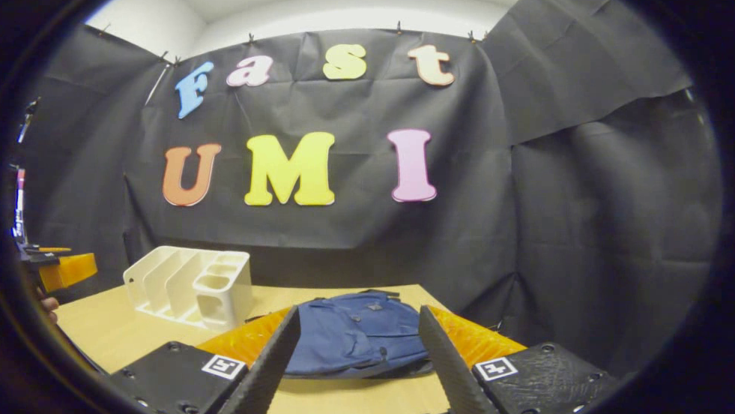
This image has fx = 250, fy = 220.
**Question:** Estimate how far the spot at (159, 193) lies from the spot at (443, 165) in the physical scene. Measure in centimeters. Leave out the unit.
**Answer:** 120.1

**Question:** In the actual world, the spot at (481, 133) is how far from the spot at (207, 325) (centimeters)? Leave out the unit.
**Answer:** 116.7

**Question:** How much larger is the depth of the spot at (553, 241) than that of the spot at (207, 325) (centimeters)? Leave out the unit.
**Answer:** 20.4

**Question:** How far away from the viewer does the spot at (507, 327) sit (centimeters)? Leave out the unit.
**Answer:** 80.8

